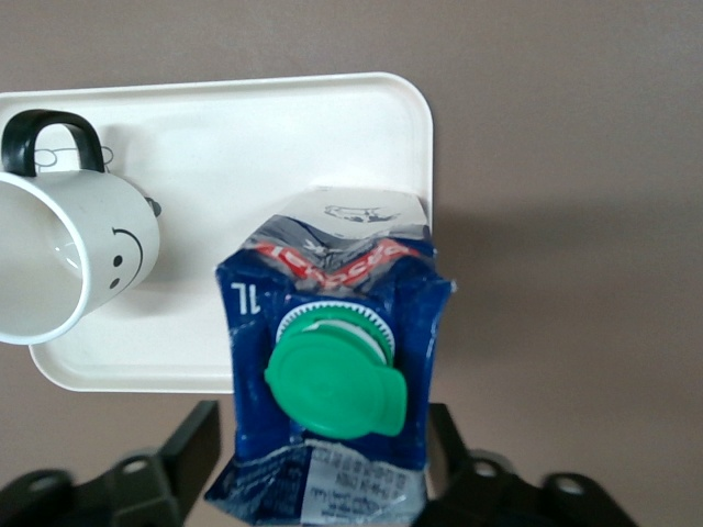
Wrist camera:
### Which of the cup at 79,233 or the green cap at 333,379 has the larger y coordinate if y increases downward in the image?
the green cap

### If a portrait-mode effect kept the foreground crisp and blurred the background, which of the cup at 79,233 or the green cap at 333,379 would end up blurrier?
the cup

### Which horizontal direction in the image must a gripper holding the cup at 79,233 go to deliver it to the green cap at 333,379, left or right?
right

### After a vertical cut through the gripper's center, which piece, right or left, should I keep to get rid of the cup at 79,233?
right

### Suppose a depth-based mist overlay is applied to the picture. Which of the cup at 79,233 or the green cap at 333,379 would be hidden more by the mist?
the cup

